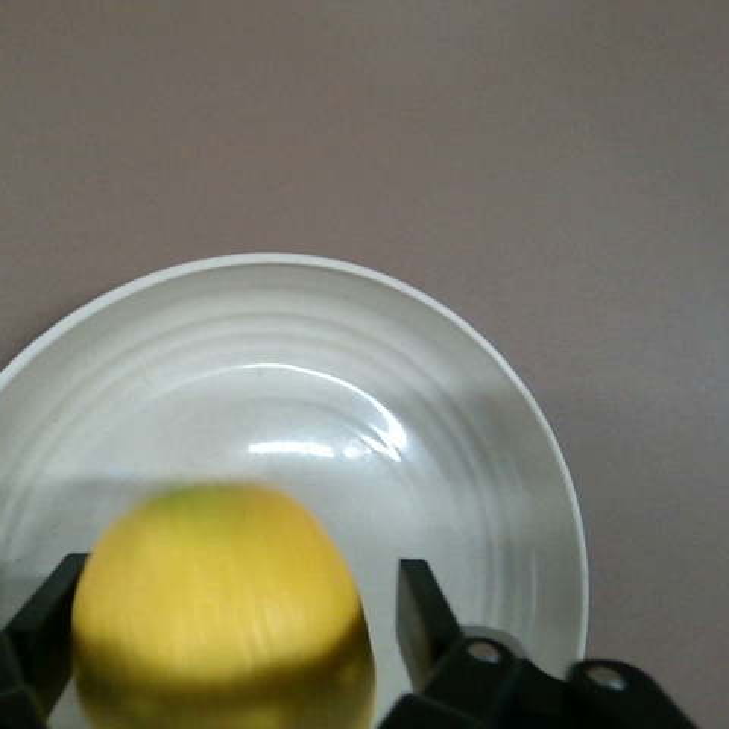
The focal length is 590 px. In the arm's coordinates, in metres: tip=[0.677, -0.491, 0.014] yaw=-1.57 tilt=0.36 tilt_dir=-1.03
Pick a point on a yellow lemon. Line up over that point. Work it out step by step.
Yellow lemon: at (219, 609)
Going straight down, the gripper lands at: (247, 593)
Gap right in the image: about -0.016 m
Gap up in the image: about 0.009 m, after correcting for the viewing angle (in raw pixels, the point is below the landing spot)
Image right, in the arm's axes = (cos(yaw), sin(yaw)) = (cos(-1.57), sin(-1.57)) = (0.001, -1.000)
Image up, in the arm's axes = (-sin(yaw), cos(yaw)) = (1.000, 0.001)
Move = gap right * image right + gap up * image up = -0.016 * (0.001, -1.000) + 0.009 * (1.000, 0.001) = (0.009, 0.016) m
Target = tip + move = (0.677, -0.491) + (0.009, 0.016) = (0.686, -0.475) m
Distance to move = sqrt(0.009^2 + 0.016^2) = 0.018 m
Already lined up (within 0.02 m)? 0.018 < 0.02, so yes
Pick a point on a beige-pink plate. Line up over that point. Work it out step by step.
Beige-pink plate: at (249, 350)
Going straight down, the gripper lands at: (247, 593)
Gap right in the image: about 0.003 m
Gap up in the image: about 0.069 m
Image right, in the arm's axes = (cos(yaw), sin(yaw)) = (cos(-1.57), sin(-1.57)) = (0.001, -1.000)
Image up, in the arm's axes = (-sin(yaw), cos(yaw)) = (1.000, 0.001)
Move = gap right * image right + gap up * image up = 0.003 * (0.001, -1.000) + 0.069 * (1.000, 0.001) = (0.069, -0.003) m
Target = tip + move = (0.677, -0.491) + (0.069, -0.003) = (0.746, -0.494) m
Distance to move = sqrt(0.069^2 + (-0.003)^2) = 0.069 m
Already lined up (within 0.02 m)? 0.069 >= 0.02, so no
